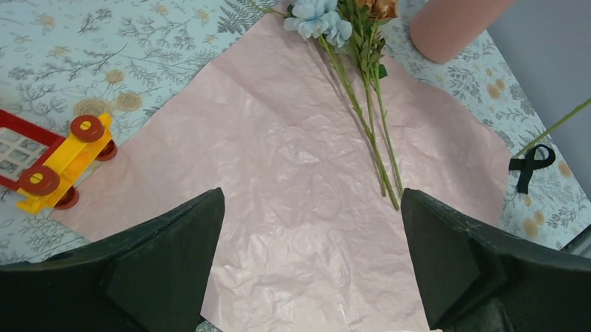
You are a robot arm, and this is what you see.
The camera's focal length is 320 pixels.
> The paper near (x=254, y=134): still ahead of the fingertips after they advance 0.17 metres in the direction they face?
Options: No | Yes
Yes
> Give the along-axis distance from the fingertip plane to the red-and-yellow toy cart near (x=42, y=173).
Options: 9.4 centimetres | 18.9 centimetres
9.4 centimetres
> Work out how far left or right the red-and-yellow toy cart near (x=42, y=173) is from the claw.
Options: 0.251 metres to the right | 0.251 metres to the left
0.251 metres to the left
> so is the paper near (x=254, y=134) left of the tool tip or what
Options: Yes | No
Yes
